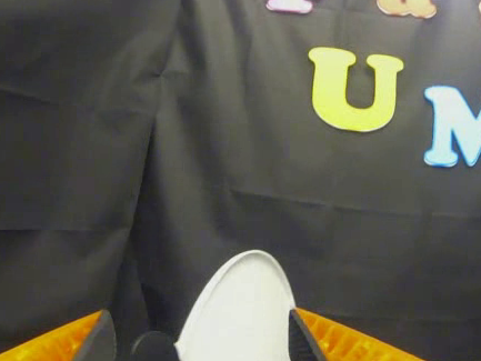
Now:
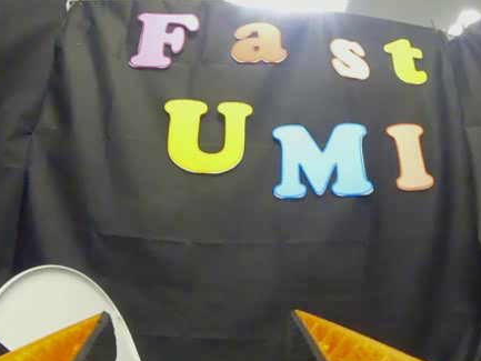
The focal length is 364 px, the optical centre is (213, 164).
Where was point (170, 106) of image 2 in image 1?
[315, 53]
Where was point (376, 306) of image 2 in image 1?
out of view
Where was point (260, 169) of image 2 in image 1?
[410, 131]
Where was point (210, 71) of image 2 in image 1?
[356, 20]
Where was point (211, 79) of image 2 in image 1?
[358, 29]
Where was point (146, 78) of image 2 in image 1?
[286, 23]
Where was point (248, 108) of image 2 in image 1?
[399, 63]
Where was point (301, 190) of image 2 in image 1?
[452, 158]
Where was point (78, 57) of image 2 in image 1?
out of view
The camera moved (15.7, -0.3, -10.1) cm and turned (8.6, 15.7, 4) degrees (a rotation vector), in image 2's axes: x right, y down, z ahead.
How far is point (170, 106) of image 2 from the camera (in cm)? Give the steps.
Match in image 1: (315, 53)
Lens distortion: too large to triangulate
Estimated depth ≈ 137.4 cm
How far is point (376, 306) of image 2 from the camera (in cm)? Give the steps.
Match in image 1: out of view, so can't triangulate
Estimated depth ≈ 107.4 cm
